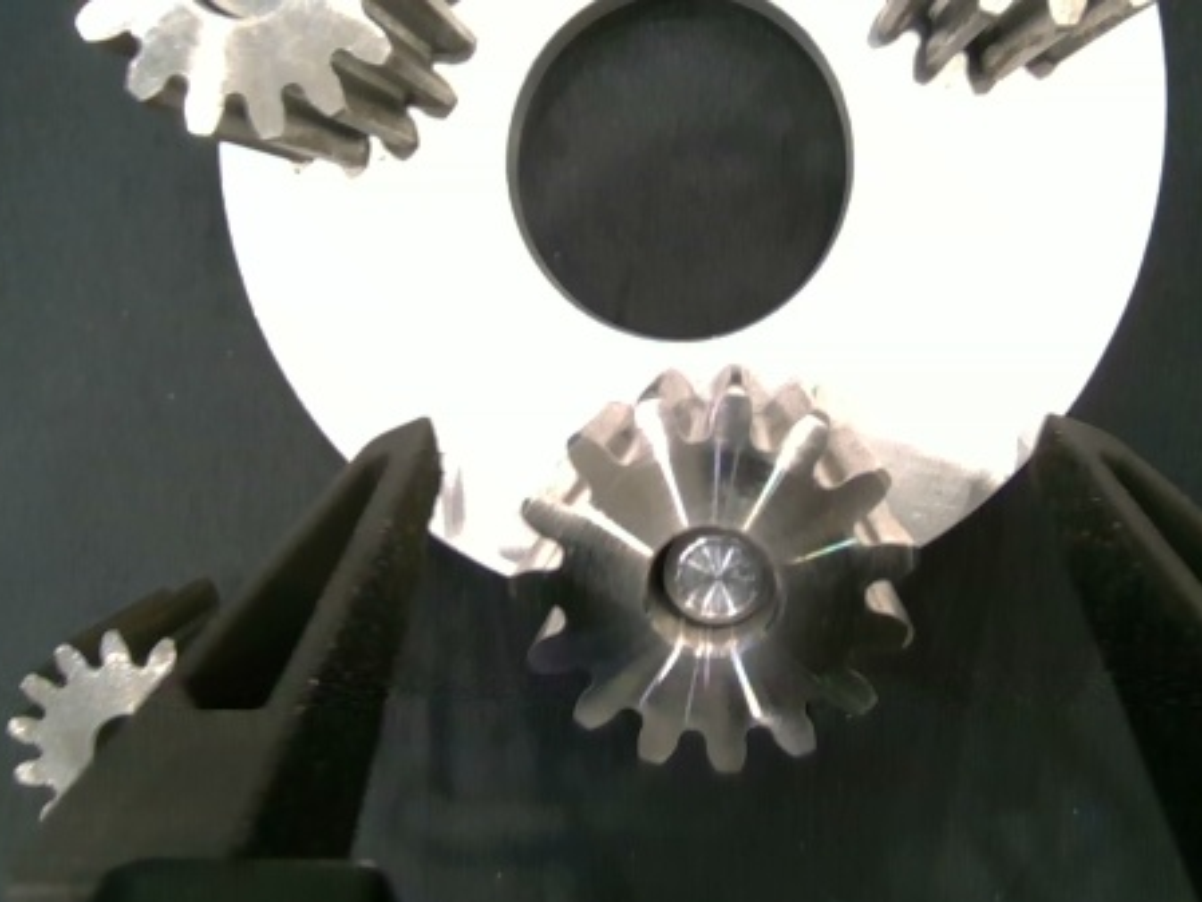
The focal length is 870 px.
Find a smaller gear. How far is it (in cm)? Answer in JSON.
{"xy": [100, 694], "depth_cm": 13.3}
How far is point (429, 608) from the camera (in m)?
0.154
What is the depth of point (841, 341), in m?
0.127
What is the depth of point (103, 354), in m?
0.147
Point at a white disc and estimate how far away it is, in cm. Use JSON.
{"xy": [946, 330], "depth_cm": 12.6}
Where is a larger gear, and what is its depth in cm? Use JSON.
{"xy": [718, 558], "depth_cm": 10.5}
